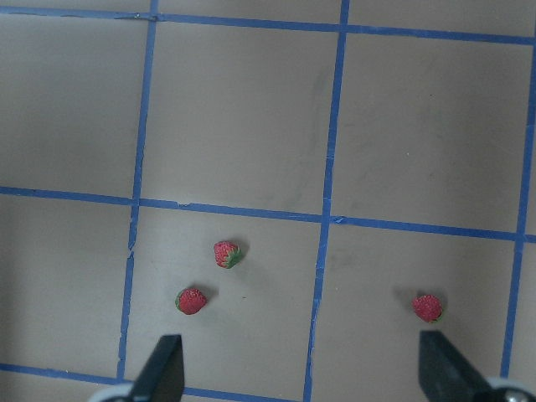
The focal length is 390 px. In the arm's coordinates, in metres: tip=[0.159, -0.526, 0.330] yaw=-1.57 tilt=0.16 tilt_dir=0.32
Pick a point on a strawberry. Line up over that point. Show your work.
Strawberry: at (228, 253)
Where the gripper would land: (296, 261)
Error right in the image ≈ -0.082 m
Error up in the image ≈ 0.014 m
Image right, in the arm's axes = (cos(yaw), sin(yaw)) = (cos(-1.57), sin(-1.57)) = (0.001, -1.000)
Image up, in the arm's axes = (-sin(yaw), cos(yaw)) = (1.000, 0.001)
Move = error right * image right + error up * image up = -0.082 * (0.001, -1.000) + 0.014 * (1.000, 0.001) = (0.014, 0.082) m
Goal = tip + move = (0.159, -0.526) + (0.014, 0.082) = (0.173, -0.444) m
Length of the move = sqrt(0.014^2 + 0.082^2) = 0.083 m
Lined up to begin with (within 0.02 m)? 0.083 >= 0.02, so no
